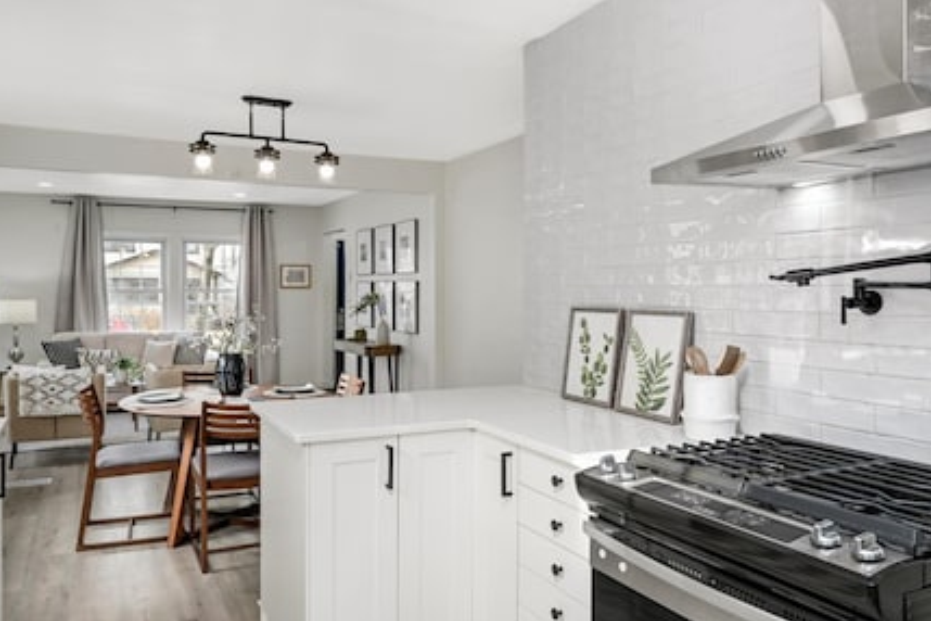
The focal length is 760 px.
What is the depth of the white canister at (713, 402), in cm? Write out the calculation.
Endpoints: (711, 373), (711, 441)
Physical size: about 20.1 cm
Size in the image = 441 - 373 = 68 px
Distance = focal length * physical size / size in the image = 760 * 20.1 / 68 = 224.6 cm
